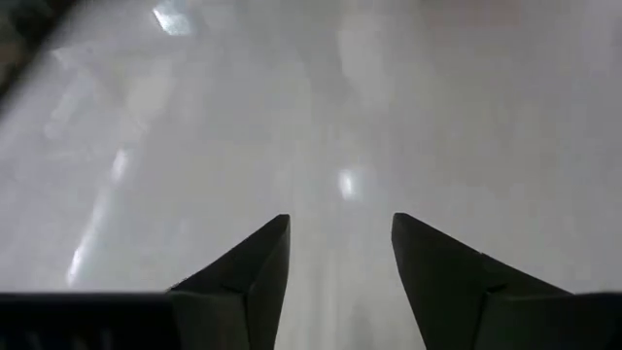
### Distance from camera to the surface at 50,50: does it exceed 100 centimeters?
No.

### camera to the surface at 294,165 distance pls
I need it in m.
0.217 meters.

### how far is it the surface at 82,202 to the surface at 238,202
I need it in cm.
14.9 centimeters.

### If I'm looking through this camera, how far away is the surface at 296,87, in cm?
26.2 centimeters.

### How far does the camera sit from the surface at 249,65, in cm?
29.8 centimeters.

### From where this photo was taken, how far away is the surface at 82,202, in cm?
25.9 centimeters.

